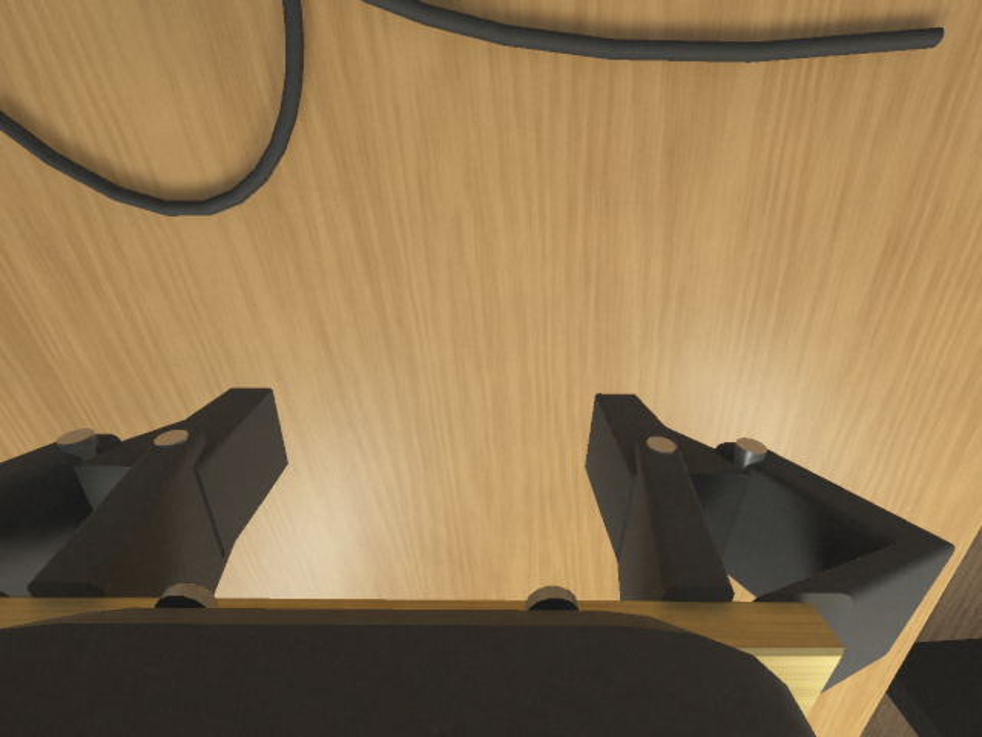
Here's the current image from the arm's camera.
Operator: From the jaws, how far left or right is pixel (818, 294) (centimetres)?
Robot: Approximately 15.1 cm right.
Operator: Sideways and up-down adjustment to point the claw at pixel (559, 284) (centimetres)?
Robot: 4.1 cm right and 0.9 cm up in the gripper frame.
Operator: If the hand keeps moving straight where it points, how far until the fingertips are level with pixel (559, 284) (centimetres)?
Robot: That'd be 9.4 cm.
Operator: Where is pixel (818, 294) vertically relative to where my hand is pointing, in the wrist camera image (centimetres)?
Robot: It's 0.5 cm up.
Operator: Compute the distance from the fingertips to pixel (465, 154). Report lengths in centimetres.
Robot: Distance is 10.9 cm.
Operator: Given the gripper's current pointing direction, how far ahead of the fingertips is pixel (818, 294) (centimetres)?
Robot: Pixel (818, 294) is 9.4 cm ahead.
